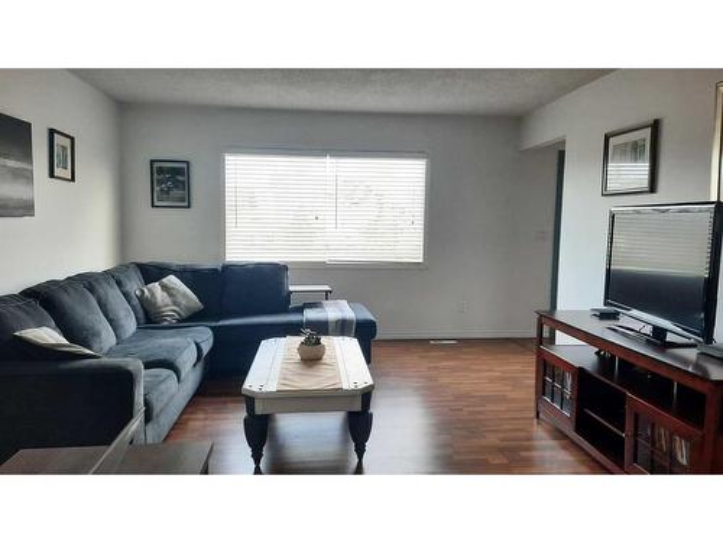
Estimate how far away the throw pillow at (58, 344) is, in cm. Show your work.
Edge pixels: (12, 335), (100, 357)
Actual size ≈ 39.9 cm
Size in the image = √((100 - 12)² + (357 - 335)²) = 91 px
Focal length ≈ 490 px
Depth = focal length · actual size / size in the image = 490 · 39.9 / 91 = 214.8 cm
